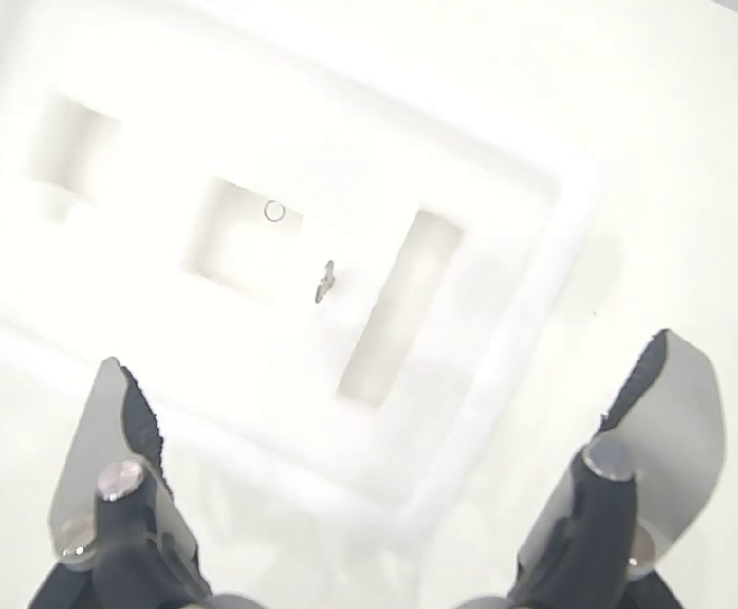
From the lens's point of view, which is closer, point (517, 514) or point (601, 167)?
point (601, 167)

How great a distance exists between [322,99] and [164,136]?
0.251 feet

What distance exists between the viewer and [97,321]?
21.9 cm

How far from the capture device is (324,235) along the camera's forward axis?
0.212 metres

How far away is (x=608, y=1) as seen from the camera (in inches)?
8.87

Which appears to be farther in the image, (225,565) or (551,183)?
(225,565)

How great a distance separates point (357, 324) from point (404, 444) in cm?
6.1

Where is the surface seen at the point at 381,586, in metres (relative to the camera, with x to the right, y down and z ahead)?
(0.008, 0.165, 0.252)

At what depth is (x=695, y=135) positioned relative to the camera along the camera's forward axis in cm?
22.4

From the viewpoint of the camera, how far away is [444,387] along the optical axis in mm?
209

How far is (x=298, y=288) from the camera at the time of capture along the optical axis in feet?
0.702

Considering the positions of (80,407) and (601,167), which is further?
(80,407)

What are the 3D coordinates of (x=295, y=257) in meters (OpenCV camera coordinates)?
(-0.033, -0.021, 0.213)

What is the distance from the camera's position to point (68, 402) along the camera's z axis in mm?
262

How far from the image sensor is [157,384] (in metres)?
0.217

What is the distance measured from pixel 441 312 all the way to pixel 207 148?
132 millimetres

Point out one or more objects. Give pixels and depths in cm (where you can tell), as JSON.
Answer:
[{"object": "small metal key", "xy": [325, 281], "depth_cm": 21.1}, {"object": "tray", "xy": [290, 92], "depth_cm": 20.5}, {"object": "tiny ring", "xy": [275, 212]}]

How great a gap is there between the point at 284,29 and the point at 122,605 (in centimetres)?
21.1
